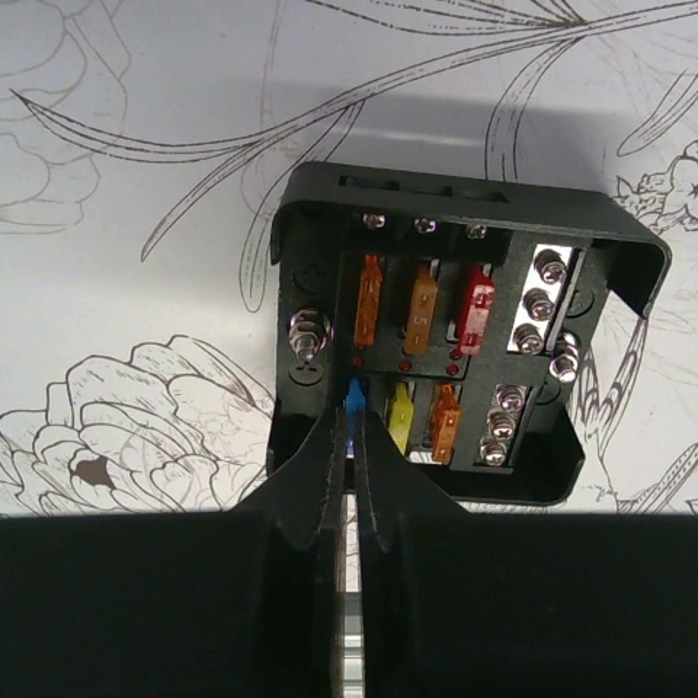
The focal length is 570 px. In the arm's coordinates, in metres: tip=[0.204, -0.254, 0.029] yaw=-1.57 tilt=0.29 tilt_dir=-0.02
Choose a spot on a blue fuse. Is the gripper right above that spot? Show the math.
Blue fuse: pixel (355, 403)
Spot straight below the gripper: (335, 392)
Offset right in the picture ≈ 0.005 m
Offset up in the picture ≈ 0.005 m
Picture right, in the arm's axes = (cos(yaw), sin(yaw)) = (cos(-1.57), sin(-1.57)) = (0.001, -1.000)
Picture up, in the arm's axes = (-sin(yaw), cos(yaw)) = (1.000, 0.001)
Move = offset right × picture right + offset up × picture up = 0.005 × (0.001, -1.000) + 0.005 × (1.000, 0.001) = (0.005, -0.005) m
Goal = tip + move = (0.204, -0.254) + (0.005, -0.005) = (0.209, -0.259) m
Length of the move = √(0.005² + (-0.005)²) = 0.007 m
Lined up (within 0.02 m)? 0.007 < 0.02, so yes
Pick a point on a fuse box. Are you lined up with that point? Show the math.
Fuse box: pixel (442, 298)
Spot straight below the gripper: (335, 392)
Offset right in the picture ≈ 0.027 m
Offset up in the picture ≈ 0.029 m
Picture right, in the arm's axes = (cos(yaw), sin(yaw)) = (cos(-1.57), sin(-1.57)) = (0.001, -1.000)
Picture up, in the arm's axes = (-sin(yaw), cos(yaw)) = (1.000, 0.001)
Move = offset right × picture right + offset up × picture up = 0.027 × (0.001, -1.000) + 0.029 × (1.000, 0.001) = (0.029, -0.027) m
Goal = tip + move = (0.204, -0.254) + (0.029, -0.027) = (0.233, -0.281) m
Length of the move = √(0.029² + (-0.027)²) = 0.040 m
Lined up (within 0.02 m)? 0.040 ≥ 0.02, so no
